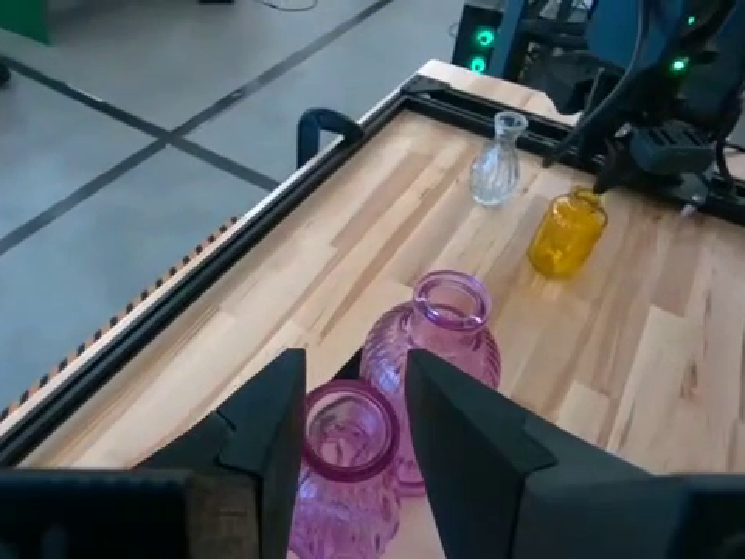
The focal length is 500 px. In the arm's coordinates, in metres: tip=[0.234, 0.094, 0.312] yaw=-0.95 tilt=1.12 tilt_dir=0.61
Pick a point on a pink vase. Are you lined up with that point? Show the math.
Pink vase: at (342, 451)
Spot straight below the gripper: (347, 499)
Offset right in the picture ≈ -0.001 m
Offset up in the picture ≈ 0.016 m
Picture right, in the arm's axes = (cos(yaw), sin(yaw)) = (cos(-0.95), sin(-0.95)) = (0.582, -0.813)
Picture up, in the arm's axes = (-sin(yaw), cos(yaw)) = (0.813, 0.582)
Move = offset right × picture right + offset up × picture up = -0.001 × (0.582, -0.813) + 0.016 × (0.813, 0.582) = (0.012, 0.010) m
New position = tip + move = (0.234, 0.094) + (0.012, 0.010) = (0.246, 0.104) m
Distance to move = √(0.012² + 0.010²) = 0.016 m
Lined up (within 0.02 m)? 0.016 < 0.02, so yes
